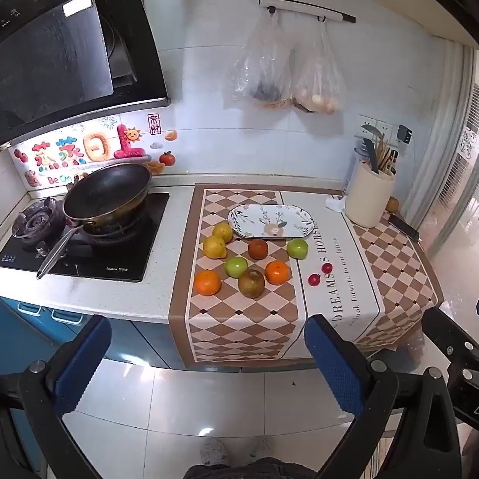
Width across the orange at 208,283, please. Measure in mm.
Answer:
66 mm
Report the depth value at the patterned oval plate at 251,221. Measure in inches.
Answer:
29.2 in
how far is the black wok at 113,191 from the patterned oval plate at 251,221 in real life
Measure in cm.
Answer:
49.5 cm
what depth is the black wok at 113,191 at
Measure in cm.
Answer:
78.0 cm
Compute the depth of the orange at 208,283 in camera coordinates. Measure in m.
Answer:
0.556 m
